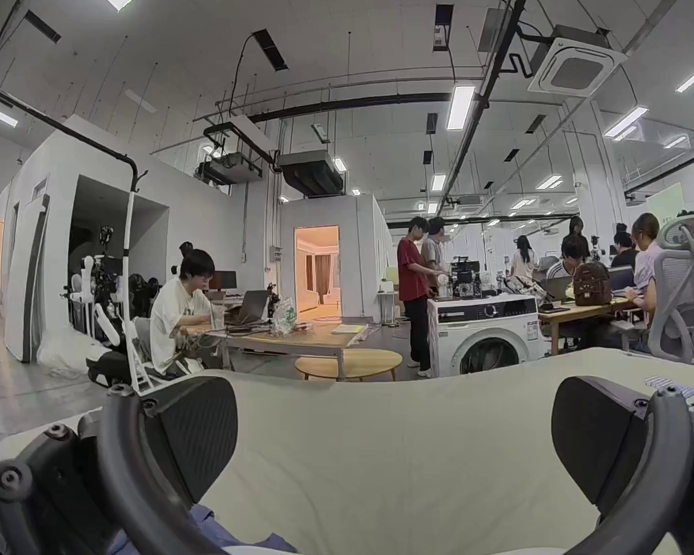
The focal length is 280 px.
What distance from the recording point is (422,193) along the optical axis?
8.145m

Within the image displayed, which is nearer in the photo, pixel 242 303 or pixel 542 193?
pixel 242 303

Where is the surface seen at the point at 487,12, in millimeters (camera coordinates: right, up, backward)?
(2145, 4330, -2789)

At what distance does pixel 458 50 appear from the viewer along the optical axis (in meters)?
3.888

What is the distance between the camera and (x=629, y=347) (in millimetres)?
987

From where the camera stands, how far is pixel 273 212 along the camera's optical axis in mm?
6510

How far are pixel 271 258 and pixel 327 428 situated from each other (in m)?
5.919

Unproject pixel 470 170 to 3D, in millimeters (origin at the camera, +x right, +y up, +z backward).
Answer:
(3862, 3350, -7876)

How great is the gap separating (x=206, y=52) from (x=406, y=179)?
645.9 centimetres

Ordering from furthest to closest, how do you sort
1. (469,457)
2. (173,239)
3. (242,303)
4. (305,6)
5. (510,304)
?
(173,239) > (305,6) > (242,303) > (510,304) > (469,457)

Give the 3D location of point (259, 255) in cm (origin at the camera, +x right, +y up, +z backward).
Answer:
(-195.8, 44.8, -614.2)

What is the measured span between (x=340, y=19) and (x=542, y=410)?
17.824 feet

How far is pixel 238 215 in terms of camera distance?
621.1 cm

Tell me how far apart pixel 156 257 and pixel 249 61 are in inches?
160.80

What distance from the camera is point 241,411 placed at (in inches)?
33.50

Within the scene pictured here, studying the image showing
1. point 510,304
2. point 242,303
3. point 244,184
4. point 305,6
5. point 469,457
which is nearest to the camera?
point 469,457

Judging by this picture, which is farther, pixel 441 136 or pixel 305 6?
pixel 441 136

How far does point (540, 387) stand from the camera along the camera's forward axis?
0.796m

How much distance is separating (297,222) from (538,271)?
18.283ft

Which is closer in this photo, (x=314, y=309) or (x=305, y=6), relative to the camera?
(x=305, y=6)

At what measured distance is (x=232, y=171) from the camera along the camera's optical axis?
5.463 m

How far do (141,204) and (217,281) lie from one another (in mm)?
2008

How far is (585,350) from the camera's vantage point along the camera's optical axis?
1.020 metres
